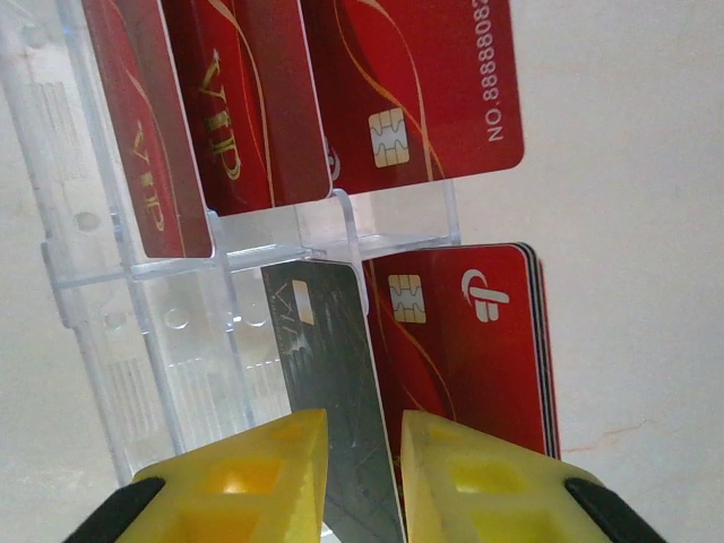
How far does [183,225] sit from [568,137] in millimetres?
188

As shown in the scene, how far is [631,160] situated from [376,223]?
0.14 metres

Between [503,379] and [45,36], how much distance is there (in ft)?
0.58

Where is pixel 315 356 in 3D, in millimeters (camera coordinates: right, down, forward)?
(-11, 21, 111)

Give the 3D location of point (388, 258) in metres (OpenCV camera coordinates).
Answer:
(0.006, -0.003, 0.100)

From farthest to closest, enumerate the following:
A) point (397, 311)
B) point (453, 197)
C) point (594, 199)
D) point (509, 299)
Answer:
point (594, 199)
point (453, 197)
point (397, 311)
point (509, 299)

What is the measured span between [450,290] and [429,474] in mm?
36

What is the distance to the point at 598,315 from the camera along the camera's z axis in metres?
0.23

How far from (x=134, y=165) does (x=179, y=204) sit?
28mm

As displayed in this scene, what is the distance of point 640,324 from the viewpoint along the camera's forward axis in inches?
9.59

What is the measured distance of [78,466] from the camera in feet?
0.55

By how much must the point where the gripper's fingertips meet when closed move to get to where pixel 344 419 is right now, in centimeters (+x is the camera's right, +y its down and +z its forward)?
(-0.5, 0.1, 1.1)

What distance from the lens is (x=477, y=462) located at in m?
0.07

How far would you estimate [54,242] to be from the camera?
0.16m

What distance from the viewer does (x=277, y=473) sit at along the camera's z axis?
70 millimetres

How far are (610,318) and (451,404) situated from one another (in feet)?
0.59

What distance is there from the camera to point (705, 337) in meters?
0.26

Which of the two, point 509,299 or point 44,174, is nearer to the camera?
point 509,299

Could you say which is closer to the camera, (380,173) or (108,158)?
(380,173)

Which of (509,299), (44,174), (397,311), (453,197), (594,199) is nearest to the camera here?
(509,299)

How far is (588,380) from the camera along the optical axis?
0.24 m

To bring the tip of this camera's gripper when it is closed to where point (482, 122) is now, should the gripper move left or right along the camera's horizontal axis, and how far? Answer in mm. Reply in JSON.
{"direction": "right", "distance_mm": 20}

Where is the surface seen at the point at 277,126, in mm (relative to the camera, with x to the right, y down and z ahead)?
(-17, -31, 94)

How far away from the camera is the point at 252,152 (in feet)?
0.33

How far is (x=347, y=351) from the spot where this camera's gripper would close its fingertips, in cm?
1.7

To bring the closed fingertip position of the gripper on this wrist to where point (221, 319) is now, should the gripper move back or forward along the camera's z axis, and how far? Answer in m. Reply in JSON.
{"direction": "forward", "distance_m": 0.080}

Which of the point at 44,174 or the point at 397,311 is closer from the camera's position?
the point at 397,311
